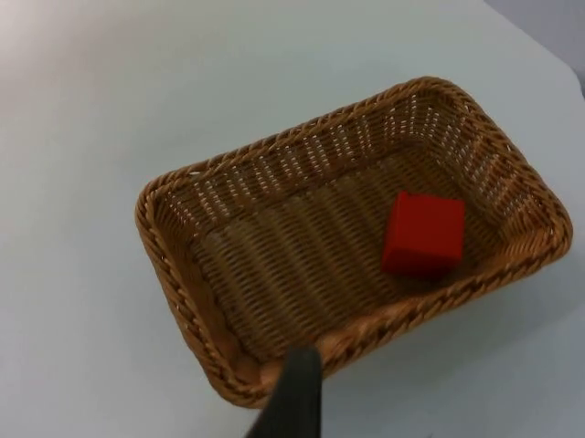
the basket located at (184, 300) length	295 millimetres
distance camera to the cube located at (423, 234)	404 millimetres
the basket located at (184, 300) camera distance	379 millimetres
